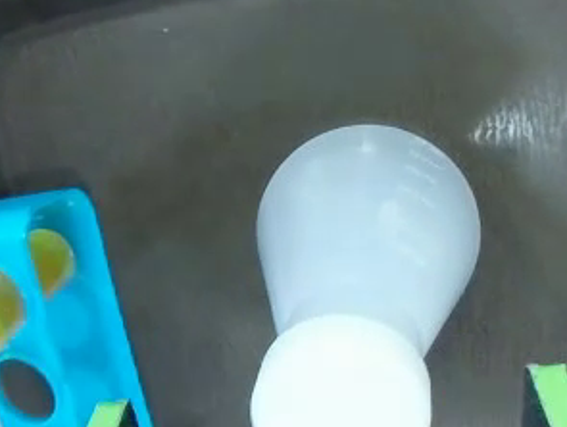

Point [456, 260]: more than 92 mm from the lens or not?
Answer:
Yes
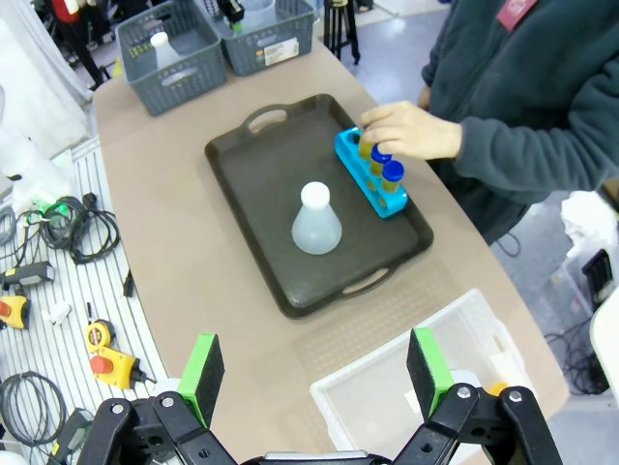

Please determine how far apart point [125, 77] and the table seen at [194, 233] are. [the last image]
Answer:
Around 381 mm
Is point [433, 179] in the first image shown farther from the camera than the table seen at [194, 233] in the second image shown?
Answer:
No
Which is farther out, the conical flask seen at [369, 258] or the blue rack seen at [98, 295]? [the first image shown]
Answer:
The blue rack
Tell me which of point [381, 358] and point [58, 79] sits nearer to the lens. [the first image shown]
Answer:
Point [381, 358]
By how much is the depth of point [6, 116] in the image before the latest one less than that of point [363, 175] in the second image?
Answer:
317 mm
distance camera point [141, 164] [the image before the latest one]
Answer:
Around 281 mm
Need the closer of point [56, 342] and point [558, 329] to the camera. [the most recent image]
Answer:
Point [56, 342]
